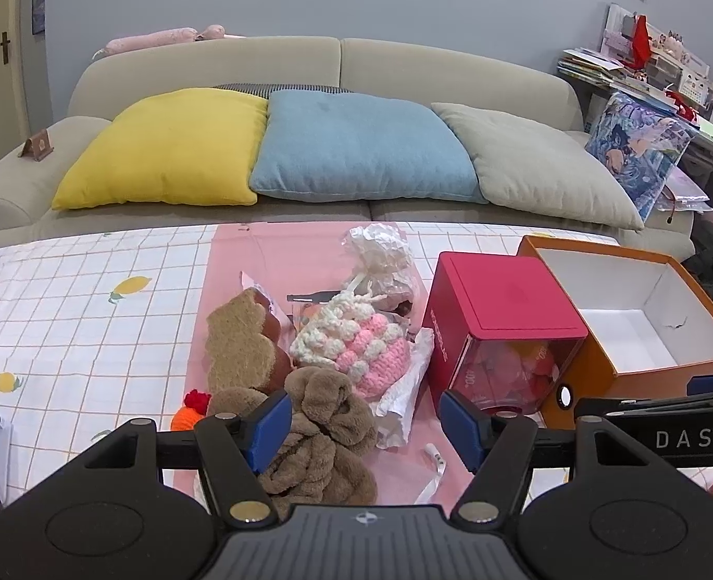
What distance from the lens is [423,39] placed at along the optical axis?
1265 mm

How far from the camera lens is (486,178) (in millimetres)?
687

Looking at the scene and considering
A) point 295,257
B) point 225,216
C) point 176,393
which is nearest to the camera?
point 176,393

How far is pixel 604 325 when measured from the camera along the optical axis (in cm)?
48.8

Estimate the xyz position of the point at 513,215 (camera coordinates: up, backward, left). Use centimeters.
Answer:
(15.5, -74.5, -32.0)

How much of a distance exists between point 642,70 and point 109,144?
1.95m

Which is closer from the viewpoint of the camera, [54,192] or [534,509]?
[534,509]

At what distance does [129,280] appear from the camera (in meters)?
0.48

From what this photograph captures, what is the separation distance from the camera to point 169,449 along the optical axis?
83 millimetres

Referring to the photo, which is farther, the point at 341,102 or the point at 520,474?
the point at 341,102

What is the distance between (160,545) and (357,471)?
245 millimetres

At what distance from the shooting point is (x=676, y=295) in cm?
44.5

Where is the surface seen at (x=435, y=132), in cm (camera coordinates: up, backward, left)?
(33.1, -75.8, -16.3)

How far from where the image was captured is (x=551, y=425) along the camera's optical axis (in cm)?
34.8

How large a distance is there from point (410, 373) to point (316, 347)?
0.09 metres

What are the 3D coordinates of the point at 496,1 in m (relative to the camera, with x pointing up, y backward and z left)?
(1.160, -1.166, -0.545)

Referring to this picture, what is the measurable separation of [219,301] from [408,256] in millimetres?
239

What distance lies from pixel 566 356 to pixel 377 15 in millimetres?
1398

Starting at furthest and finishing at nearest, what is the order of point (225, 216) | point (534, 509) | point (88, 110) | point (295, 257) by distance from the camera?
point (88, 110) > point (225, 216) > point (295, 257) > point (534, 509)

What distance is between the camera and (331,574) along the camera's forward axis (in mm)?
45

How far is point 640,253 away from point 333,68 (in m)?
1.09

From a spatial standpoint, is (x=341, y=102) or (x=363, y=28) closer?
(x=341, y=102)

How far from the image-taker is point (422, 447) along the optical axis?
337 millimetres
